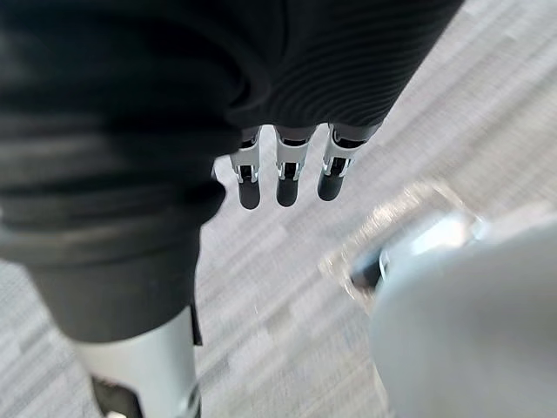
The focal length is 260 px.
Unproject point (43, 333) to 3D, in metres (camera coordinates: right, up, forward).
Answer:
(-0.662, -0.333, 0.765)

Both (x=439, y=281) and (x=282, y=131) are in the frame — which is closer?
(x=282, y=131)

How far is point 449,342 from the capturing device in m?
0.225

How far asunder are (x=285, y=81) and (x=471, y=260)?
17.0 cm

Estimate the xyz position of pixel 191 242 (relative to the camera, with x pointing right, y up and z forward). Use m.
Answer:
(-0.018, -0.005, 0.061)

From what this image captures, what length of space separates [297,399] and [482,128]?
2.224ft

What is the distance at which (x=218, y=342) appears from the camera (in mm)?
614

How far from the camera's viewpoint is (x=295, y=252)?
59.9 cm

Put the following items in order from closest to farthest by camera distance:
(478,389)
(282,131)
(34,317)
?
(282,131), (478,389), (34,317)

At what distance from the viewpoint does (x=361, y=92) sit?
6.9cm

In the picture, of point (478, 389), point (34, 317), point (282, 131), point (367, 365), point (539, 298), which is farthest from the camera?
point (34, 317)

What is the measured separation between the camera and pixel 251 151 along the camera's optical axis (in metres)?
0.139

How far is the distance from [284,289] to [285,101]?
55.7cm

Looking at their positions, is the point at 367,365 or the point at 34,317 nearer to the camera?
the point at 367,365

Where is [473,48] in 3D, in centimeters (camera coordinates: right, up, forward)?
(45.0, 37.9, 57.7)

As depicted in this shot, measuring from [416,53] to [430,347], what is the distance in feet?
0.832

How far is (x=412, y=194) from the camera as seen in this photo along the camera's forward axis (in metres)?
0.550

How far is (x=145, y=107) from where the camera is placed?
0.043 metres

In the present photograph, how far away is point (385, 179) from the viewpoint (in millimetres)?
572

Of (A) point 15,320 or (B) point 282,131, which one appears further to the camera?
(A) point 15,320

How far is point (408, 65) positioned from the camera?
0.210 ft

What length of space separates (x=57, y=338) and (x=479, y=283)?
38.78 inches

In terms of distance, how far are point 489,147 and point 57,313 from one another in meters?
0.702
